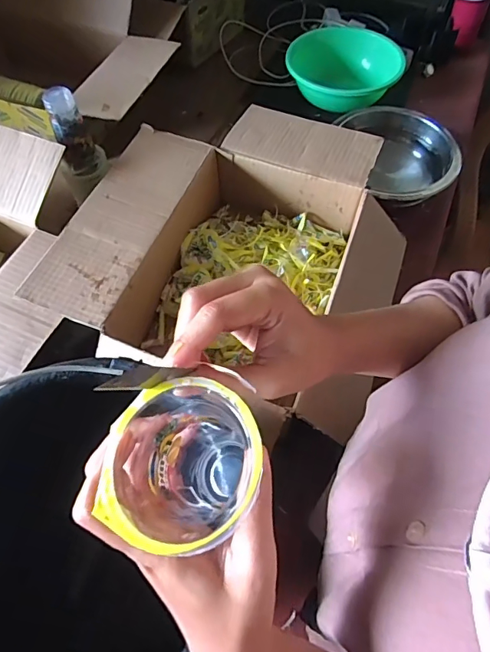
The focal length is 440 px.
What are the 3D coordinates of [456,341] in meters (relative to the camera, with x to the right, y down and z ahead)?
(0.139, 0.008, 0.293)

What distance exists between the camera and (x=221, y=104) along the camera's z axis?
0.897 metres

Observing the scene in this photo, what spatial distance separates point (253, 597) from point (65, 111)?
0.624 metres

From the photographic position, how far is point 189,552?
0.196m

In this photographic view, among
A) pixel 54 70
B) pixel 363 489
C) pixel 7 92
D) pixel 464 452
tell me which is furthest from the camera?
pixel 54 70

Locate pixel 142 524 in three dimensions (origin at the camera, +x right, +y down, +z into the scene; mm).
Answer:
(-46, 86, 208)

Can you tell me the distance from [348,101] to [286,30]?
37.5cm

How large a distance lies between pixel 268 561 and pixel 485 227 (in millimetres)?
1369

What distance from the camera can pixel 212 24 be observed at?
3.006ft

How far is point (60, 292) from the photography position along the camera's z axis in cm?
53.6

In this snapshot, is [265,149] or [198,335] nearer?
[198,335]

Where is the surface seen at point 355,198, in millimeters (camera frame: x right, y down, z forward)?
(163, -192, 636)

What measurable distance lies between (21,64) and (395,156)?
0.803 metres

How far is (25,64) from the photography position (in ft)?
2.909

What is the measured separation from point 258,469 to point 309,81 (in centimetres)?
81.5

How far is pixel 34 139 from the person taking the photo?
1.932ft

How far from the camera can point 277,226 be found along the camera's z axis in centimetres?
69.9

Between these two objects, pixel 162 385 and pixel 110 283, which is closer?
pixel 162 385

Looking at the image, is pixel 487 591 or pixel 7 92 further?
pixel 7 92

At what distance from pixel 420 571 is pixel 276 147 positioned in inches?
22.41

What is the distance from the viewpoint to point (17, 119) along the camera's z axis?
745 millimetres

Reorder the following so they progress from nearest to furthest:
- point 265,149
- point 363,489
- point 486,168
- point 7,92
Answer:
point 363,489
point 265,149
point 7,92
point 486,168

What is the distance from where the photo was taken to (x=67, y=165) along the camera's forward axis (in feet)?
2.180
